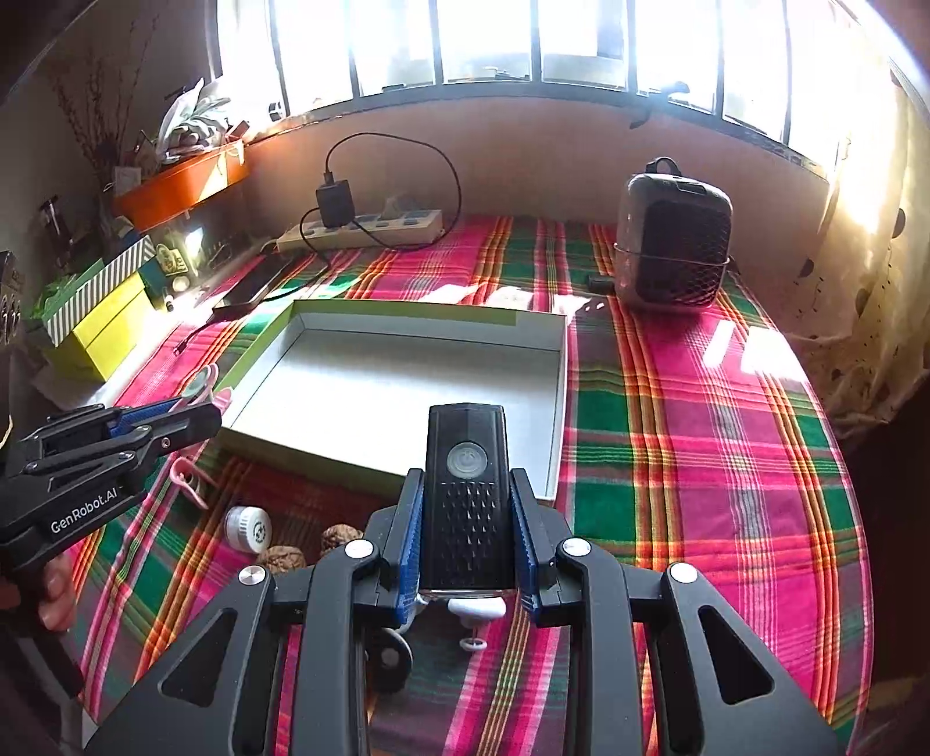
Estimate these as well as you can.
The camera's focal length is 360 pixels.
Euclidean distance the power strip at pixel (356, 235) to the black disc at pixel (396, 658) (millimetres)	481
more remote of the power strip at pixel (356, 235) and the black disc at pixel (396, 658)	power strip
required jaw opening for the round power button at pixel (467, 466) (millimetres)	13
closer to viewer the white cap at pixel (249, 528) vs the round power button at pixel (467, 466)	round power button
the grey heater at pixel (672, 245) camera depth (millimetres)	252
